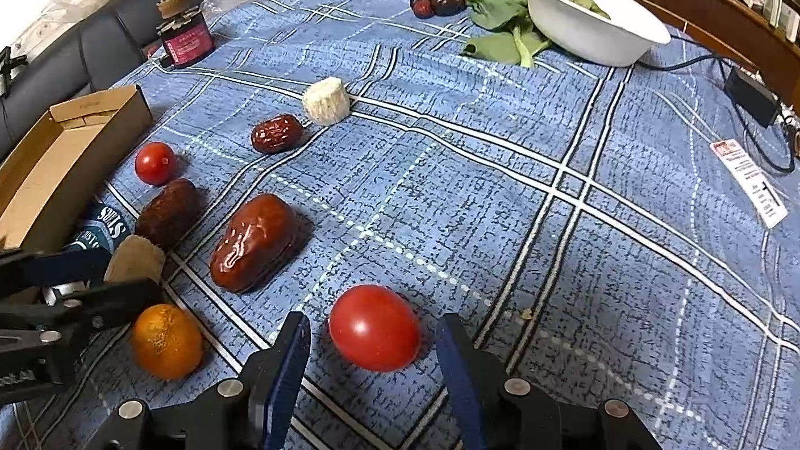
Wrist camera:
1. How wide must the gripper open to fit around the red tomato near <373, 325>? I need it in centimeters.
Somewhere near 3.1 cm.
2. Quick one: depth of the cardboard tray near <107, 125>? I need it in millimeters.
Somewhere near 212 mm.
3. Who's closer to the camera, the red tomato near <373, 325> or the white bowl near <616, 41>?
The red tomato.
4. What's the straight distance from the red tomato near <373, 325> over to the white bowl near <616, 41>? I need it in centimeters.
About 26.8 cm, straight-line.
